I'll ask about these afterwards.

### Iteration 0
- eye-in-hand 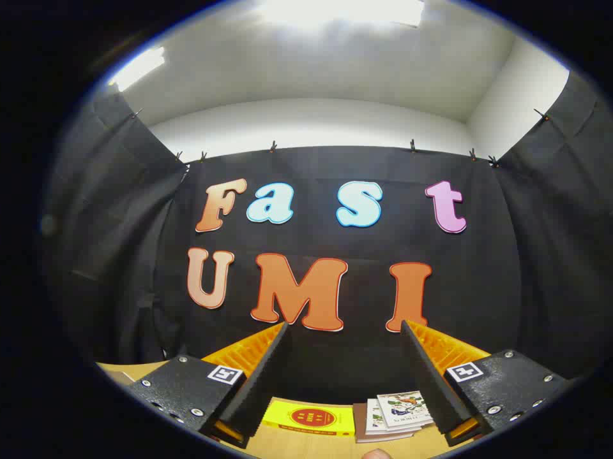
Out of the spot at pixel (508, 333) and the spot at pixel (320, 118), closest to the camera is the spot at pixel (508, 333).
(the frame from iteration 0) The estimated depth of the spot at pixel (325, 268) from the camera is 0.775 m.
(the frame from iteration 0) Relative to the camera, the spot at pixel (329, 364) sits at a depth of 0.602 m.

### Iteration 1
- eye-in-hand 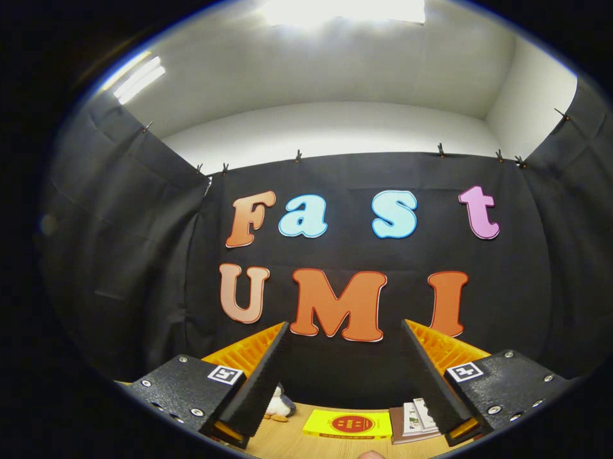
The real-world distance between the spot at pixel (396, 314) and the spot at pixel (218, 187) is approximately 1.486 m.
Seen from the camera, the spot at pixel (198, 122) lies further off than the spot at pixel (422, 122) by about 0.910 m.
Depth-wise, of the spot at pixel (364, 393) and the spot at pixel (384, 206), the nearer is the spot at pixel (364, 393).
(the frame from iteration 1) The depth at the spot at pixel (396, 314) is 0.643 m.

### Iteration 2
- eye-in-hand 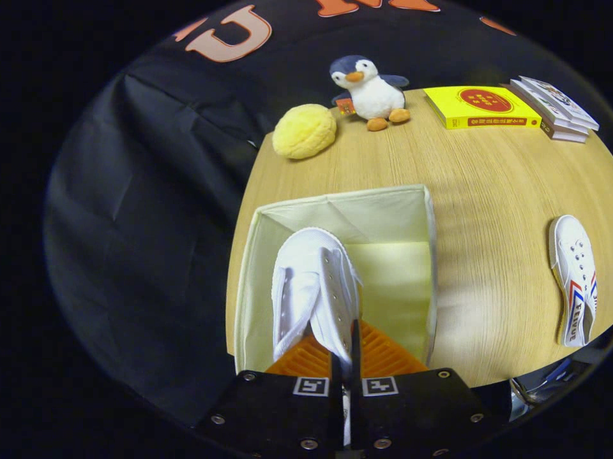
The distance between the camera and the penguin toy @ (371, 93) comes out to 0.343 m.

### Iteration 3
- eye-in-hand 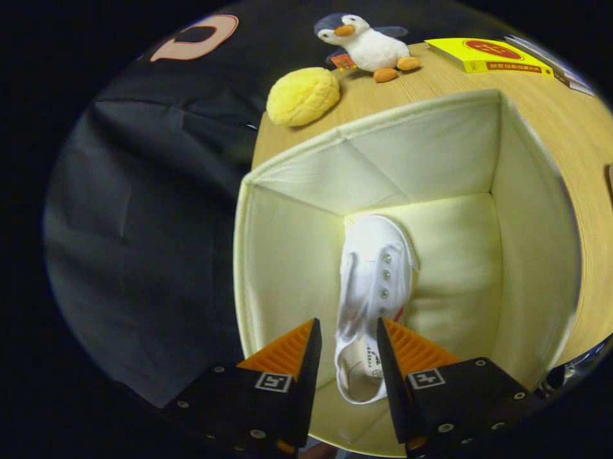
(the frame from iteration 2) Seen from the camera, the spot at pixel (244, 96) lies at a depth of 0.689 m.
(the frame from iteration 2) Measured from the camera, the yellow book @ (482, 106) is 0.249 m away.
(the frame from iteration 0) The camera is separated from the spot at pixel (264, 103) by 2.312 m.
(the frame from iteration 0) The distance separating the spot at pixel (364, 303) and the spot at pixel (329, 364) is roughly 0.297 m.
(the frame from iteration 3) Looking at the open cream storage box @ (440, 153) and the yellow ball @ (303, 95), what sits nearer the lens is the open cream storage box.
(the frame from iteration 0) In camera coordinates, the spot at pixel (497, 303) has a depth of 0.515 m.
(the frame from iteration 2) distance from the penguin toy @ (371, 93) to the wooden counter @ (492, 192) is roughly 0.335 m
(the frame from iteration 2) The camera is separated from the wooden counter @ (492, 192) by 0.236 m.
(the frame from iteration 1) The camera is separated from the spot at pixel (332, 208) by 0.970 m.
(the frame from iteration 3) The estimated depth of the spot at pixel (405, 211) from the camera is 0.217 m.
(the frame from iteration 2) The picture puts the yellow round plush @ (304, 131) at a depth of 0.412 m.
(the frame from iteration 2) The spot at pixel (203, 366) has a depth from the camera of 0.624 m.
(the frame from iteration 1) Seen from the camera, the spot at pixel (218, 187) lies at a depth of 1.479 m.
